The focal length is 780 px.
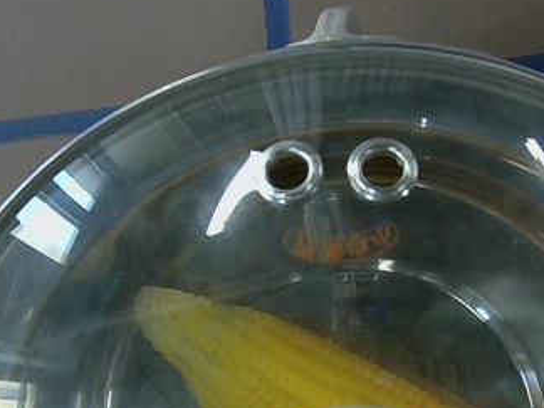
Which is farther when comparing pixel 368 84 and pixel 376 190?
pixel 376 190

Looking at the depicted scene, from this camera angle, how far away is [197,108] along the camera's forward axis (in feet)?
0.690

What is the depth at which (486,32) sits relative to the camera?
12.66 inches

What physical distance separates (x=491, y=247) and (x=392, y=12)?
4.64 inches

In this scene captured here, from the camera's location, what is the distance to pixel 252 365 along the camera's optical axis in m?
0.244

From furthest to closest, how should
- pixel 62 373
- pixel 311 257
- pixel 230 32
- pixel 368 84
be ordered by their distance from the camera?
1. pixel 230 32
2. pixel 311 257
3. pixel 62 373
4. pixel 368 84

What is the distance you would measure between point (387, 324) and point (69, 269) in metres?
0.122

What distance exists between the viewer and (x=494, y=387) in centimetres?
27.6

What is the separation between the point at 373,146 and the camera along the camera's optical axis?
0.732 feet

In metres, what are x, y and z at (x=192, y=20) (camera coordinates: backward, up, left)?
(-0.338, 0.077, 0.033)

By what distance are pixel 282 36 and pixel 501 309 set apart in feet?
0.481

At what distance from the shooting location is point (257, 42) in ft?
1.097

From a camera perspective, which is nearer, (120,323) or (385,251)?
(120,323)

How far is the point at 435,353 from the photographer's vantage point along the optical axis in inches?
11.14

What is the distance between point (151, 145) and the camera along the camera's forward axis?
0.213 metres

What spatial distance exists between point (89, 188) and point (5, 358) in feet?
0.172

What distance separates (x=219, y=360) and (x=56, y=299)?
5.6 cm

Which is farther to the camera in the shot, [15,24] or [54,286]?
[15,24]

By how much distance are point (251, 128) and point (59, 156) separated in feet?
0.167

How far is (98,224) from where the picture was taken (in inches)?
8.63

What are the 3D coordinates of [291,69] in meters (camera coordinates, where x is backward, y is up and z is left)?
(-0.206, 0.035, -0.005)

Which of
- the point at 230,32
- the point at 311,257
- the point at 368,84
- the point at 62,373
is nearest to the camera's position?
the point at 368,84

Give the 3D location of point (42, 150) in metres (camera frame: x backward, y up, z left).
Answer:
(-0.344, 0.023, 0.098)
